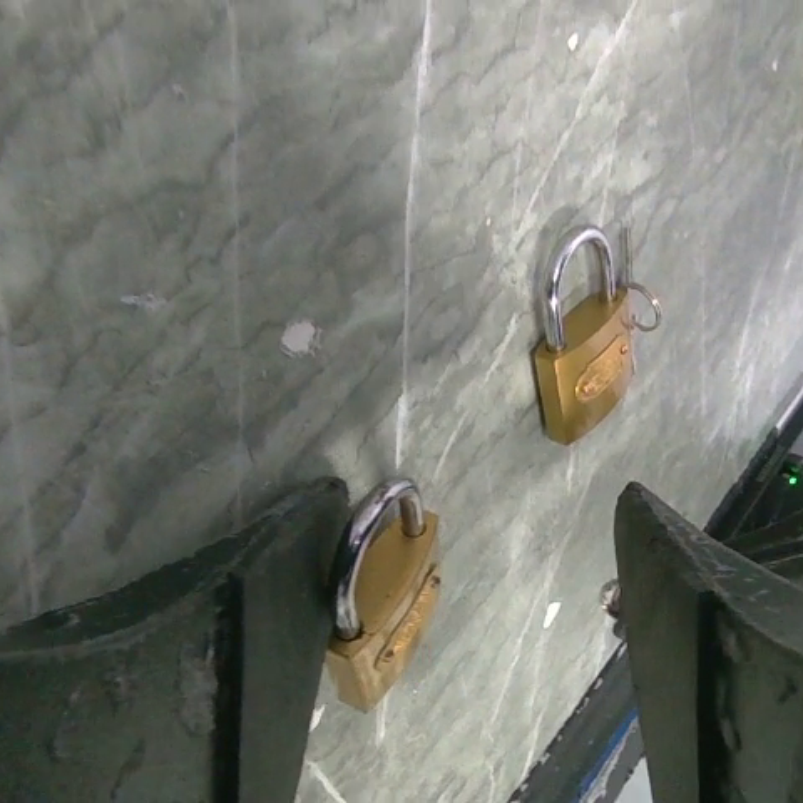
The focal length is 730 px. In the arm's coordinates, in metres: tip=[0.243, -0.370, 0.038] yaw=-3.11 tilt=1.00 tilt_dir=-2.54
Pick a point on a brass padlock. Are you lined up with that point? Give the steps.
Brass padlock: pixel (387, 567)
Where the gripper would land if it went straight down: (391, 455)
Gap right in the picture ≈ -0.012 m
Gap up in the picture ≈ -0.021 m
Picture right, in the arm's axes = (cos(yaw), sin(yaw)) = (cos(-3.11), sin(-3.11)) = (-1.000, -0.032)
Picture up, in the arm's axes = (-sin(yaw), cos(yaw)) = (0.032, -1.000)
Move = gap right × picture right + gap up × picture up = -0.012 × (-1.000, -0.032) + (-0.021) × (0.032, -1.000) = (0.011, 0.021) m
Target = tip + move = (0.243, -0.370) + (0.011, 0.021) = (0.254, -0.349) m
Length of the move = √(0.011² + 0.021²) = 0.024 m
Lined up (within 0.02 m)? 0.024 ≥ 0.02, so no
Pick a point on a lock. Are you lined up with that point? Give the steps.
Lock: pixel (584, 360)
Where the gripper would land if it went straight down: (391, 455)
Gap right in the picture ≈ 0.061 m
Gap up in the picture ≈ 0.008 m
Picture right, in the arm's axes = (cos(yaw), sin(yaw)) = (cos(-3.11), sin(-3.11)) = (-1.000, -0.032)
Picture up, in the arm's axes = (-sin(yaw), cos(yaw)) = (0.032, -1.000)
Move = gap right × picture right + gap up × picture up = 0.061 × (-1.000, -0.032) + 0.008 × (0.032, -1.000) = (-0.061, -0.010) m
Target = tip + move = (0.243, -0.370) + (-0.061, -0.010) = (0.182, -0.380) m
Length of the move = √((-0.061)² + (-0.010)²) = 0.062 m
Lined up (within 0.02 m)? 0.062 ≥ 0.02, so no
